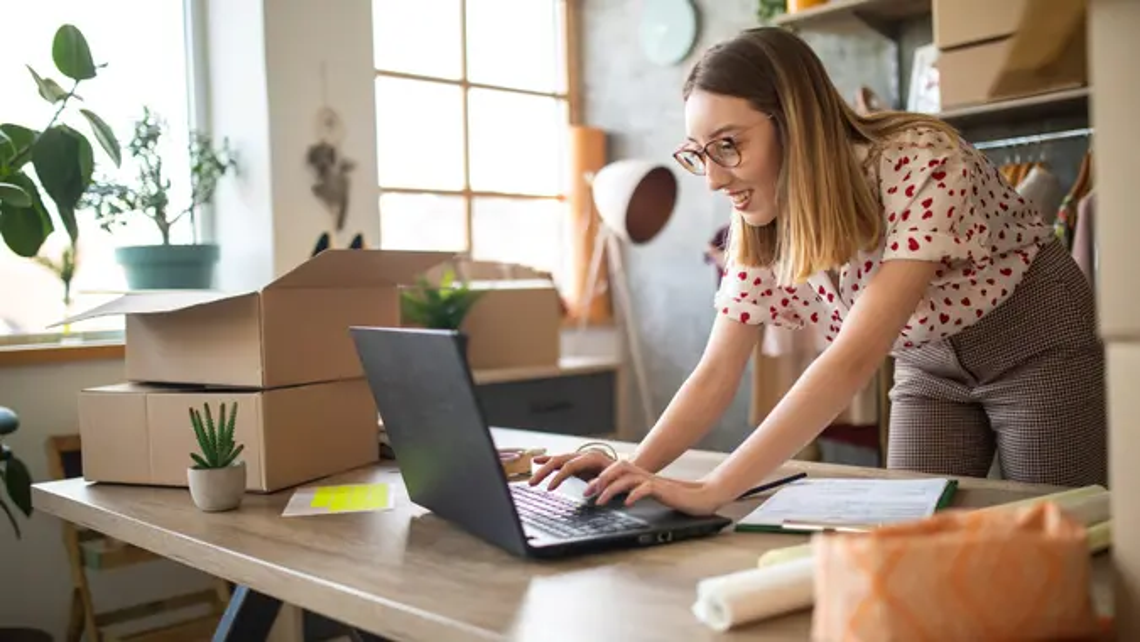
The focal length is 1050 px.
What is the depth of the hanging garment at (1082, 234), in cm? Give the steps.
Edge pixels: (1091, 191), (1092, 290)
Actual span ≈ 24.7 cm
Span in the image = √((1092 - 1091)² + (290 - 191)²) = 99 px
Distance from the camera = focal length · actual span / span in the image = 1050 · 24.7 / 99 = 262.0 cm
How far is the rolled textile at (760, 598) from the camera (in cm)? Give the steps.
Edge pixels: (692, 611), (813, 582)
Actual span ≈ 9.5 cm
Span in the image = √((813 - 692)² + (611 - 582)²) = 124 px
Distance from the camera = focal length · actual span / span in the image = 1050 · 9.5 / 124 = 80.4 cm
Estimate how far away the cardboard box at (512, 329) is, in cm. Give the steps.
Edge pixels: (462, 324), (562, 324)
Actual span ≈ 32.2 cm
Span in the image = 562 - 462 = 100 px
Distance from the camera = focal length · actual span / span in the image = 1050 · 32.2 / 100 = 338.1 cm
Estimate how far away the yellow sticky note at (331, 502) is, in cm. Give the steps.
Edge pixels: (287, 502), (394, 496)
Actual span ≈ 14.1 cm
Span in the image = √((394 - 287)² + (502 - 496)²) = 107 px
Distance from the camera = focal length · actual span / span in the image = 1050 · 14.1 / 107 = 138.4 cm
